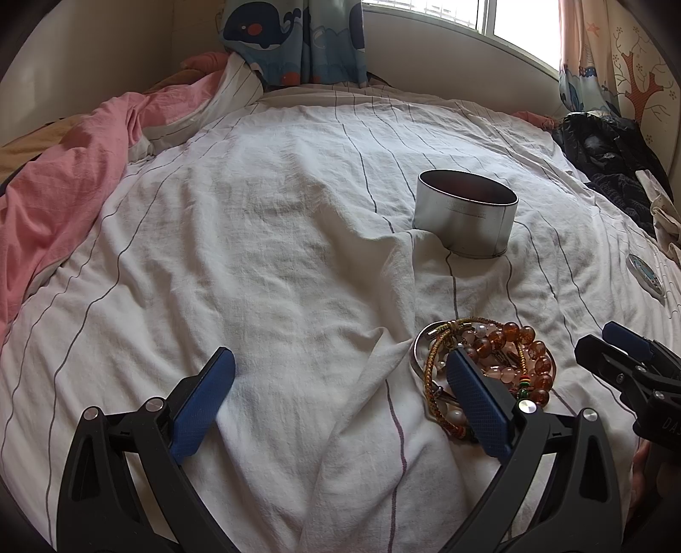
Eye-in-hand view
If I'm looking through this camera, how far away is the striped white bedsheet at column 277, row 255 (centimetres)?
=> 17.0 centimetres
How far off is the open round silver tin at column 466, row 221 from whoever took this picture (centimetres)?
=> 18.5 centimetres
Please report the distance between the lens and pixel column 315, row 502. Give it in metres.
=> 0.062 metres
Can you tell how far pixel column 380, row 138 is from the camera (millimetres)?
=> 456 millimetres
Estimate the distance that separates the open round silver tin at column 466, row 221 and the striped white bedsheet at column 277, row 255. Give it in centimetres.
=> 14.4 centimetres
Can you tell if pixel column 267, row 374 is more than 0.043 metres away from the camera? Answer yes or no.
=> yes
